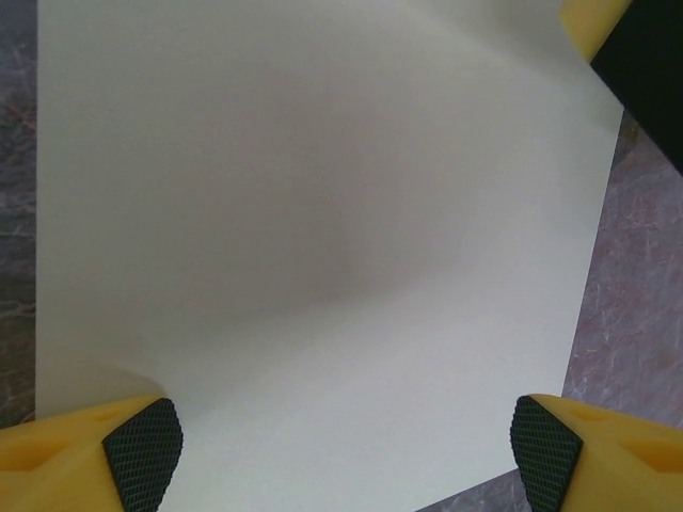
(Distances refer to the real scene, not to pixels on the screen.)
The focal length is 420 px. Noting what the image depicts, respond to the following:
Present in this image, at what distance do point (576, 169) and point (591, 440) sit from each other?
11.8 cm

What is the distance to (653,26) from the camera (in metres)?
0.077

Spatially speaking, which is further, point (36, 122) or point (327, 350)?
point (327, 350)

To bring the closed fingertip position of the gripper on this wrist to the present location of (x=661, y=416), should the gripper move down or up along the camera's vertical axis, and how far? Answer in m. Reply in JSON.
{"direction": "down", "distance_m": 0.064}

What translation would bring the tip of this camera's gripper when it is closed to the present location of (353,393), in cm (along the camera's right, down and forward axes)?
(0.4, 0.4, 2.5)

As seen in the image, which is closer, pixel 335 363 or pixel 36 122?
pixel 36 122

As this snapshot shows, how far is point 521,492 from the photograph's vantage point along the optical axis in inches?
7.20

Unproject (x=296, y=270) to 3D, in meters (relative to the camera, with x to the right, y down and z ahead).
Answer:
(-0.010, 0.003, 0.101)

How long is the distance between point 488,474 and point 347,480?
73 mm

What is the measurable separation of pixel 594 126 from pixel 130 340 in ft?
0.557

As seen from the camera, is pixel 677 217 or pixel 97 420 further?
pixel 677 217

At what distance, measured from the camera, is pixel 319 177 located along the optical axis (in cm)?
10.0

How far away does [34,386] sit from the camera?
77mm

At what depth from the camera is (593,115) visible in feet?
0.508

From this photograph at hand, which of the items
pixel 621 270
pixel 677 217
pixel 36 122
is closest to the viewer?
pixel 36 122

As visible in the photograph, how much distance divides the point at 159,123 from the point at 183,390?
57 mm

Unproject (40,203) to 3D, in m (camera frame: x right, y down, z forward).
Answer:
(-0.051, -0.009, 0.072)

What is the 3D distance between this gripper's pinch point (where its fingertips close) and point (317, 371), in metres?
0.019

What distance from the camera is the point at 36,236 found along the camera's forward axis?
0.073 m

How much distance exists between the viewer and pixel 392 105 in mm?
106

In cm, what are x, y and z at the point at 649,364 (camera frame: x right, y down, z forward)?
(17.4, 6.0, 23.1)

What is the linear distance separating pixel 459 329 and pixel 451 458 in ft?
0.166

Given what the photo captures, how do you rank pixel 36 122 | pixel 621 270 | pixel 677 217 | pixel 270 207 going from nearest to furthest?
pixel 36 122, pixel 270 207, pixel 621 270, pixel 677 217

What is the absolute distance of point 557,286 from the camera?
6.49 inches

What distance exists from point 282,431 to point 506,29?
0.426 ft

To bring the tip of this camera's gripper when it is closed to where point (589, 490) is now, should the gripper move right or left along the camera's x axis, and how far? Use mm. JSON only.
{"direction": "right", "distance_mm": 39}

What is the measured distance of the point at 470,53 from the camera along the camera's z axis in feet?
0.383
